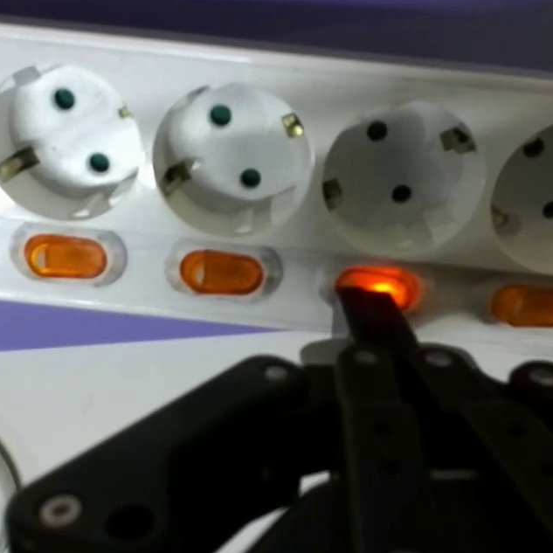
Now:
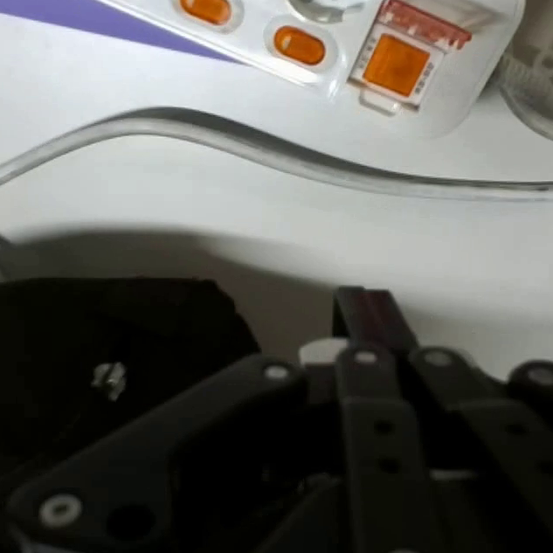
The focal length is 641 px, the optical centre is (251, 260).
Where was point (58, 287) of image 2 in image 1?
out of view
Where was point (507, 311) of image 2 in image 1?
out of view
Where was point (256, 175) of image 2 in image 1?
hidden
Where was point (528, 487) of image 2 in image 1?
on the gripper
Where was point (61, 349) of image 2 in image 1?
out of view
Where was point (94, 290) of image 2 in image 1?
out of view
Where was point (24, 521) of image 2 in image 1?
on the gripper
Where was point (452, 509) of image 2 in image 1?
on the gripper
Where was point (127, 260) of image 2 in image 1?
out of view
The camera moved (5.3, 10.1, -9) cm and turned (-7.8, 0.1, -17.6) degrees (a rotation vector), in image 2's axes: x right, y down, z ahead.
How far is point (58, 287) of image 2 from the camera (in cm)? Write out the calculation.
Match in image 1: out of view, so can't triangulate
Depth by eye ≈ 33.3 cm
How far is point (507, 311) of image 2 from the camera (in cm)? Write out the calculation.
Match in image 1: out of view, so can't triangulate
Depth by eye ≈ 35.5 cm
